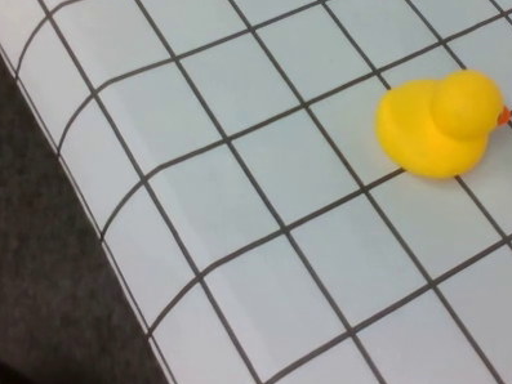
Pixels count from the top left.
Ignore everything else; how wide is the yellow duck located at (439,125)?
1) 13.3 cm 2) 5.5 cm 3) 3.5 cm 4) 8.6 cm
2
